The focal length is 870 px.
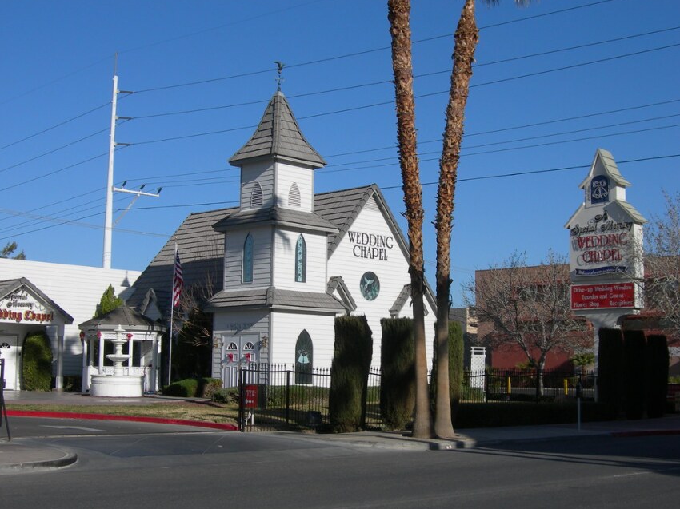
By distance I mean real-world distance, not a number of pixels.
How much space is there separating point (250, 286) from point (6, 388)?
12.7 m

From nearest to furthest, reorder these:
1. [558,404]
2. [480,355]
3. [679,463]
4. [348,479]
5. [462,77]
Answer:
[348,479], [679,463], [462,77], [558,404], [480,355]

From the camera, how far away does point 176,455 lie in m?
16.9

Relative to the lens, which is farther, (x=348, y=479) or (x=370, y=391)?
(x=370, y=391)

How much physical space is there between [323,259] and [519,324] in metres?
18.4

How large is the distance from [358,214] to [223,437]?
20.1m

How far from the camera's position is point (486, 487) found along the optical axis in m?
12.9

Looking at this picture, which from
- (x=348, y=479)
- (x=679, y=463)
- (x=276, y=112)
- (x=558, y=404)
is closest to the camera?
(x=348, y=479)

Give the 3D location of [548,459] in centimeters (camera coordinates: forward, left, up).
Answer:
(1783, -426, -419)

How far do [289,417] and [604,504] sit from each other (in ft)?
49.0

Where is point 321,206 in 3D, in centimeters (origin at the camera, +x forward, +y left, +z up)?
(4134, 89, 228)

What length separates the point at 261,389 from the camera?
27461 millimetres

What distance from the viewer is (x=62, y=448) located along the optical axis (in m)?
16.8

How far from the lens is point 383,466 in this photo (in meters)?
16.1

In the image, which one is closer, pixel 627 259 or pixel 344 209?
pixel 627 259

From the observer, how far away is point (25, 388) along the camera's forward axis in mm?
37282

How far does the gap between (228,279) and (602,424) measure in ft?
49.8

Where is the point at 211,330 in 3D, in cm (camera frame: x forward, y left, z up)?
(3644, 537, -318)

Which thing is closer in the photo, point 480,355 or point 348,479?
point 348,479

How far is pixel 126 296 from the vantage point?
43.1 m

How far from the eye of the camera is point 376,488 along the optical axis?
1276cm

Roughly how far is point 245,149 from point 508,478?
2291 cm

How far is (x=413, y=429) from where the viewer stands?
21.5 metres
